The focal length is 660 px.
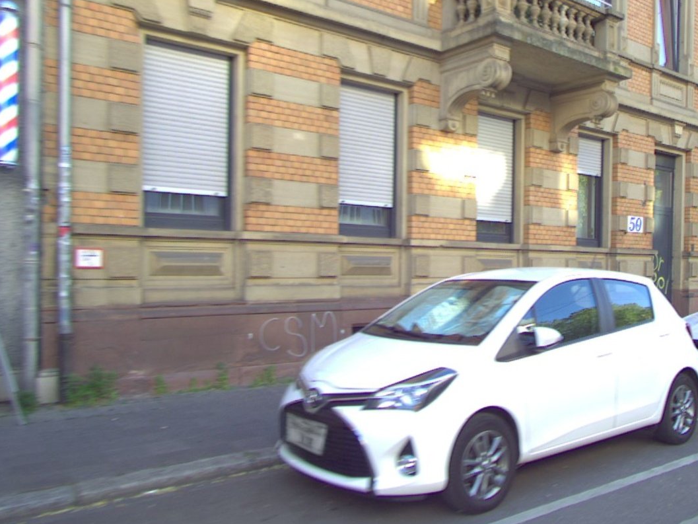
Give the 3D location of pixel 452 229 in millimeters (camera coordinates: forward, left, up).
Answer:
(9571, -1540, 462)

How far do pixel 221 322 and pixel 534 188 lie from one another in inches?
222

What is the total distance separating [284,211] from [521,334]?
4.34 m

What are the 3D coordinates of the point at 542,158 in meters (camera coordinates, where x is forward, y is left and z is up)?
(10.61, -3.22, 1.65)

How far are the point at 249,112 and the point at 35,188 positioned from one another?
247cm

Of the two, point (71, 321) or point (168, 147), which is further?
point (168, 147)

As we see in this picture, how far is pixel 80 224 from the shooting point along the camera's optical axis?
683 centimetres

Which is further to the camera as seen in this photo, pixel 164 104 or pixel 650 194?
pixel 650 194

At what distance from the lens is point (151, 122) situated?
7551 mm

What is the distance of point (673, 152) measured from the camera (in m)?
13.3

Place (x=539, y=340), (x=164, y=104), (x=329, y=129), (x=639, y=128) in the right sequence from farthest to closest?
(x=639, y=128), (x=329, y=129), (x=164, y=104), (x=539, y=340)

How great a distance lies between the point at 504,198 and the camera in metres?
10.6

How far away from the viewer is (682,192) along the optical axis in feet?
43.8

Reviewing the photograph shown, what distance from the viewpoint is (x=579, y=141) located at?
11.1 m

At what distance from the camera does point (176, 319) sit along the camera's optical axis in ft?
24.1

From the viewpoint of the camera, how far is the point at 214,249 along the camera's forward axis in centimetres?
785

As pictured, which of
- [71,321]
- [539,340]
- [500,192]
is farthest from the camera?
[500,192]

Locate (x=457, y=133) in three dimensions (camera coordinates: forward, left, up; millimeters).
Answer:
(9616, -1624, 1835)

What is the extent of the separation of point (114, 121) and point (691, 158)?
1154 centimetres

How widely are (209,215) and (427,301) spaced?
3657 millimetres

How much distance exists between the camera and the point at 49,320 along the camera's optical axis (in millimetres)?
6711

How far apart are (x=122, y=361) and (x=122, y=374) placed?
133mm
